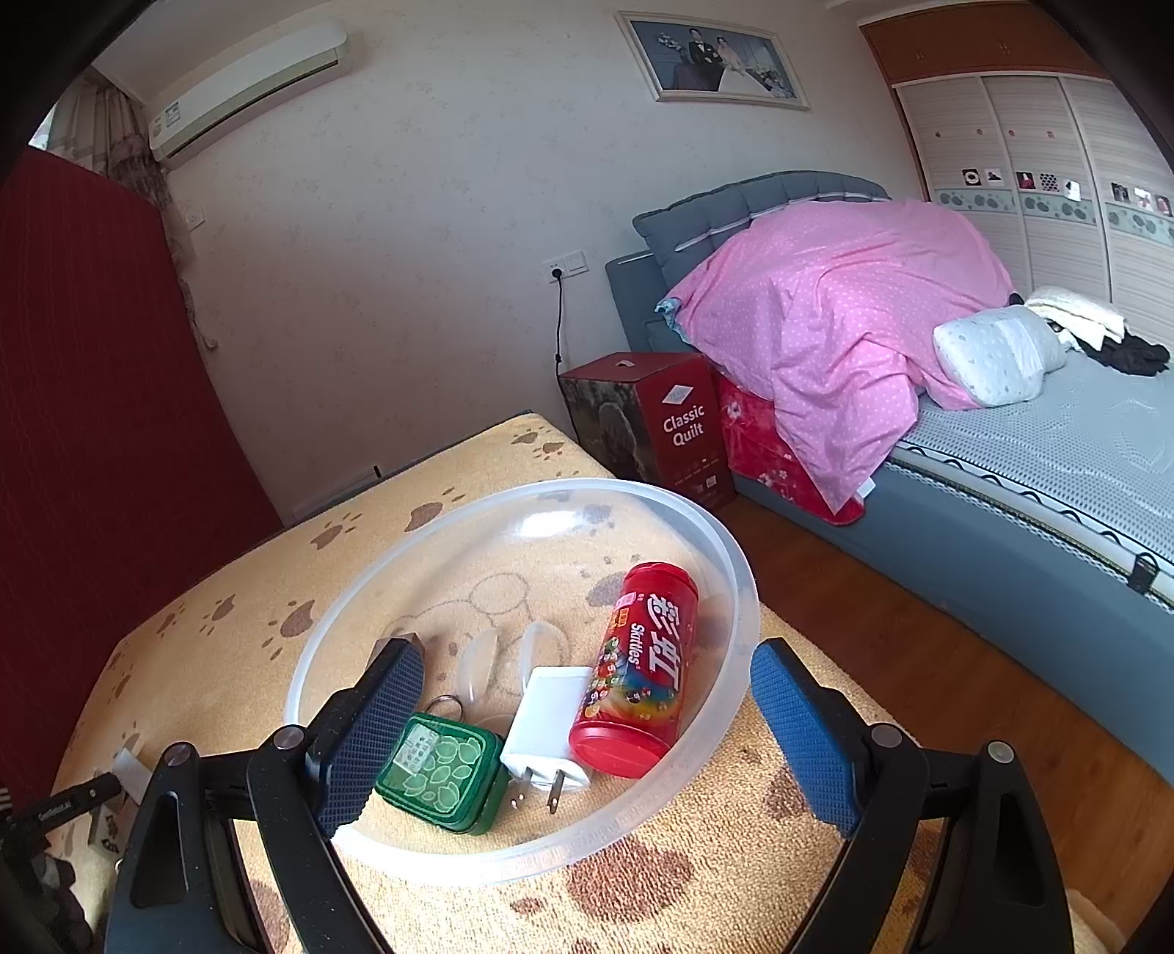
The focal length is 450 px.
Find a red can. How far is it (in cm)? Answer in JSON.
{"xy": [646, 661], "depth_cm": 14.7}
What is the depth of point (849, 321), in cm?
79.1
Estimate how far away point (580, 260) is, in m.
1.514
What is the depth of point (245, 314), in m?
1.137
